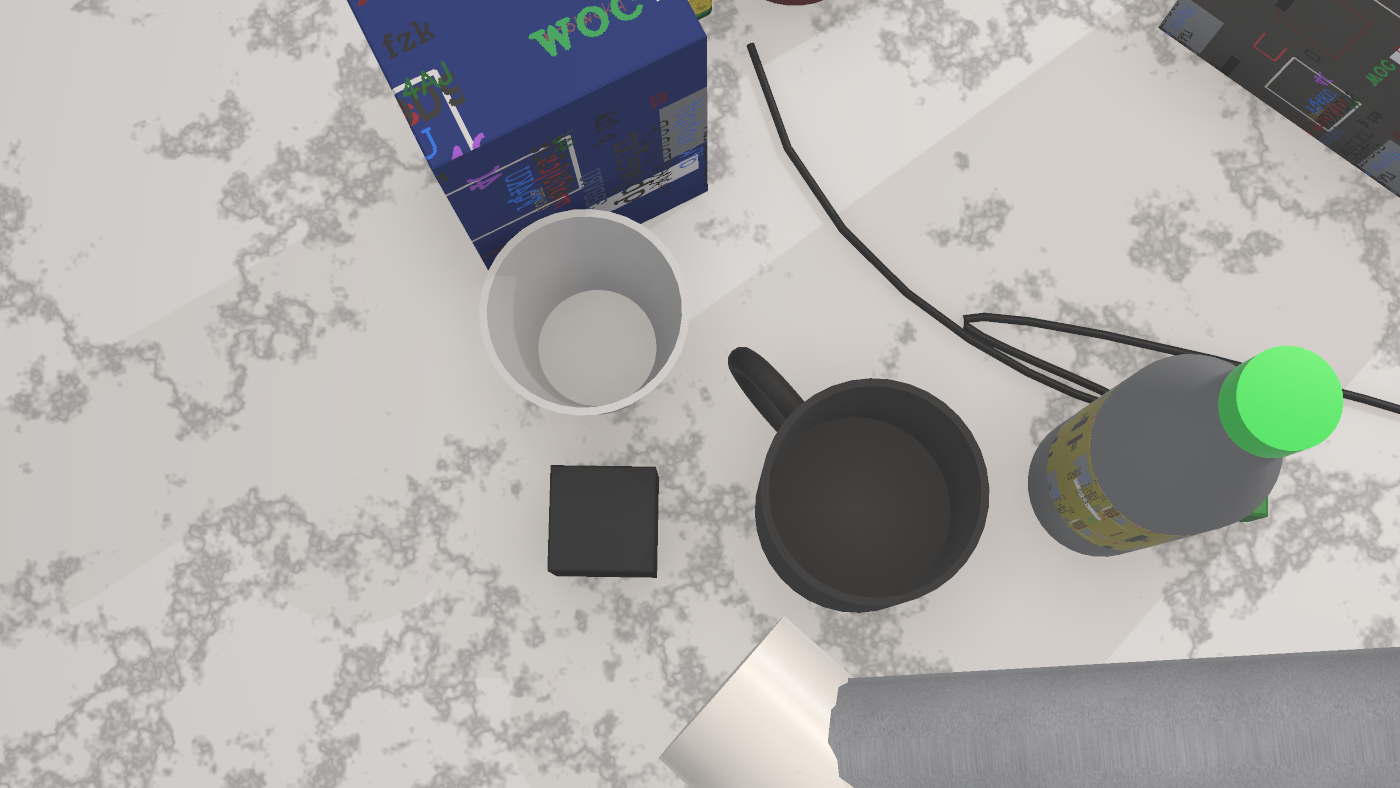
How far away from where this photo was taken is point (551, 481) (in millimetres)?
654

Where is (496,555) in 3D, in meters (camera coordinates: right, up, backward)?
(-0.085, -0.067, -0.691)

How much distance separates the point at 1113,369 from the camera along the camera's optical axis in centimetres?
70.2

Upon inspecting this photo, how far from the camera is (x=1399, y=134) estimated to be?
67.0 cm

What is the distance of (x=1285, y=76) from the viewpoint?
69.0 cm

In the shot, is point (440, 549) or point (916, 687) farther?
point (440, 549)

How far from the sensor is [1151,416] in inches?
21.05

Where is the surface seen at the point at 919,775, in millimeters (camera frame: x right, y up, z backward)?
(63, -110, -480)

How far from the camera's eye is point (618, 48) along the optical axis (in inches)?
21.13

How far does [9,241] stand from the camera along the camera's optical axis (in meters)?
0.71

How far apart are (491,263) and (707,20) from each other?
0.514 ft

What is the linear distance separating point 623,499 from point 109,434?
22.6 cm

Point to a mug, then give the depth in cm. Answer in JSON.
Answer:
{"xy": [863, 488], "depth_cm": 69.1}

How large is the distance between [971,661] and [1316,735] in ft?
0.83

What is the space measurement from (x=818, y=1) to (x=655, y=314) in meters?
0.16

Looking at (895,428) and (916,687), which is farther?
(895,428)

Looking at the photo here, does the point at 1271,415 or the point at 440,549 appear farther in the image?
the point at 440,549

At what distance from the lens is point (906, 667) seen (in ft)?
2.24
